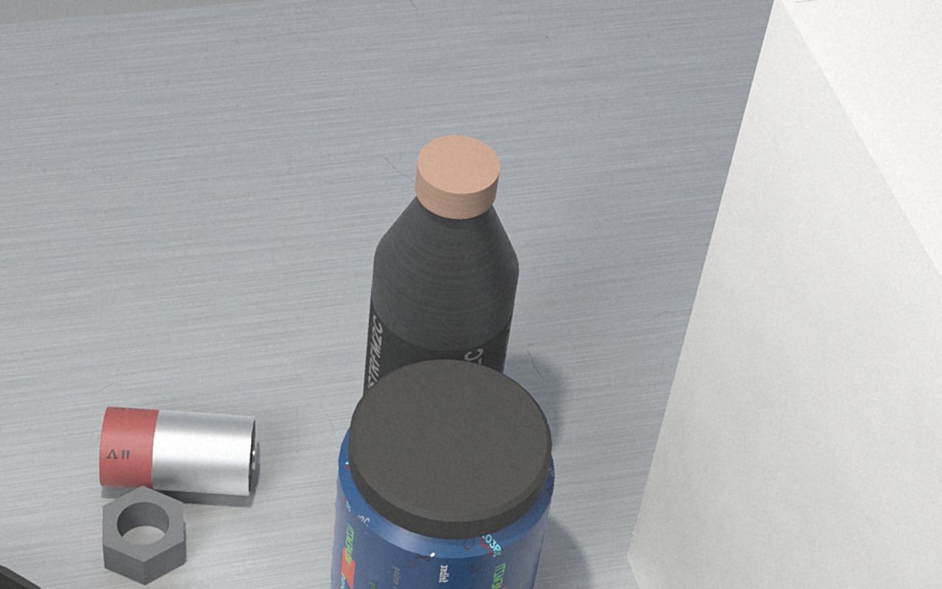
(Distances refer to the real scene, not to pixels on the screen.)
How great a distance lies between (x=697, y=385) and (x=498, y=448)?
75 millimetres

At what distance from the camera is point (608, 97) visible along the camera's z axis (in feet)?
3.304

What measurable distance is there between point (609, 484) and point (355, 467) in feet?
0.560

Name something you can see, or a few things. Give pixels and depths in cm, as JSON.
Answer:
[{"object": "battery", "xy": [177, 450], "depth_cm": 79.8}, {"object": "jar", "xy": [442, 482], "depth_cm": 70.2}]

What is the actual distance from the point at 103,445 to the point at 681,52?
0.400 meters

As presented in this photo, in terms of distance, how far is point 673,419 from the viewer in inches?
29.13

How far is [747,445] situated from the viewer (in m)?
0.672

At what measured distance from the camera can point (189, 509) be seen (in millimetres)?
816

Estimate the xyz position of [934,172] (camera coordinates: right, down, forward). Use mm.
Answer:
(129, -34, 547)

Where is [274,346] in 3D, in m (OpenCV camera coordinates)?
(-0.088, 0.023, 0.878)

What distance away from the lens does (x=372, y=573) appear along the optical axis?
28.67 inches

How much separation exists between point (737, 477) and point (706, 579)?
2.45 inches

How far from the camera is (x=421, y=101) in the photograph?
3.257 feet

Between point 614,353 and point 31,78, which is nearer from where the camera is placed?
point 614,353

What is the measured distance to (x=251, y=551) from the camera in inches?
31.70

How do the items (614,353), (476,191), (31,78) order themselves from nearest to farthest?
(476,191) < (614,353) < (31,78)

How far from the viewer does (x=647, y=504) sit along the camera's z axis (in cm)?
78.4

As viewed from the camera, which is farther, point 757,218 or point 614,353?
point 614,353
